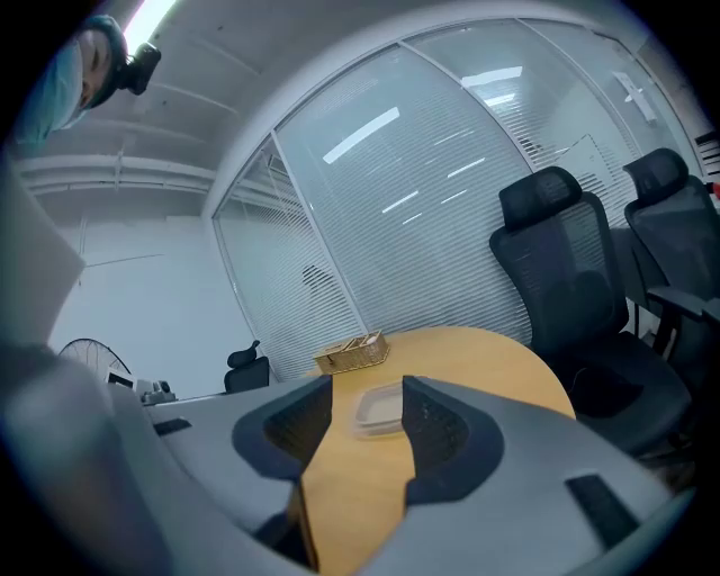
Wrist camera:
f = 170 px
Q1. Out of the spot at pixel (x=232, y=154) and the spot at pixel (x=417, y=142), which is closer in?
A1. the spot at pixel (x=417, y=142)

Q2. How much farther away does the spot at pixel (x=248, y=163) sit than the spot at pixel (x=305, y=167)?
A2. 183 mm

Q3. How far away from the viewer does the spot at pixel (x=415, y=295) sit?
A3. 812 mm

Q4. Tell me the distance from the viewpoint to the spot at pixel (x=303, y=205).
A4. 925 mm

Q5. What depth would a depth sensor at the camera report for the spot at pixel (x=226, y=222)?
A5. 1340 mm

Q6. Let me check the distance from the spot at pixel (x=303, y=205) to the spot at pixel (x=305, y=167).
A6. 262 mm

